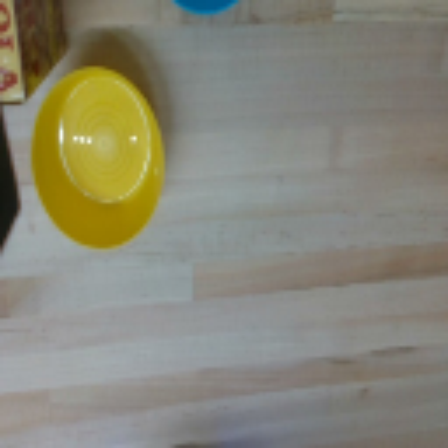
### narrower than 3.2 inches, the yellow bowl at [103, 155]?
no

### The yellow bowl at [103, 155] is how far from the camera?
Depth: 42.0 centimeters.

